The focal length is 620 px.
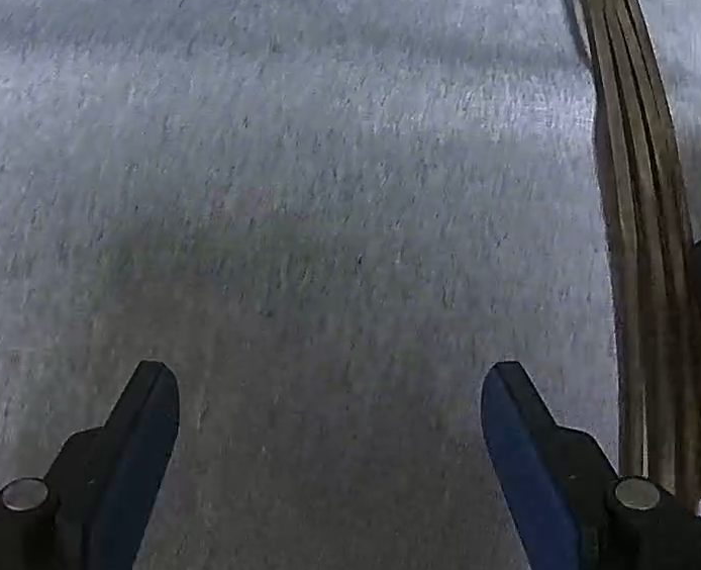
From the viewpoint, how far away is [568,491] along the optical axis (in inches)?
3.25

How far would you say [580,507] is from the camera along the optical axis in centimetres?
7.9

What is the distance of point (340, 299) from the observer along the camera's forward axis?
0.166m

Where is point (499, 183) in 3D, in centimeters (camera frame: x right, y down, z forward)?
(4.6, -3.1, 18.7)

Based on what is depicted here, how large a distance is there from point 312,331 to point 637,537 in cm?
10.4

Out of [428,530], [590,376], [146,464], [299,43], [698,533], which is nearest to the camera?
[698,533]

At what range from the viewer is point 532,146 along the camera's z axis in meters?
0.195

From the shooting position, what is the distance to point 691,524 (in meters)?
0.073

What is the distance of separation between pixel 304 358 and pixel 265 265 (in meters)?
0.028

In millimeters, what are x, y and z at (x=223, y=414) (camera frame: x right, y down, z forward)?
(-31, 33, 150)

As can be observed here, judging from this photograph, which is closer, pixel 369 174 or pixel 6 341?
pixel 6 341

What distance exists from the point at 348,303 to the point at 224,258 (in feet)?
0.117

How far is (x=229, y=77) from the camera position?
0.188m

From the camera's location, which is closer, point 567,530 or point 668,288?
point 567,530

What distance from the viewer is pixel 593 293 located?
6.96 inches

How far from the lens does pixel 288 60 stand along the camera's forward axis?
194 millimetres
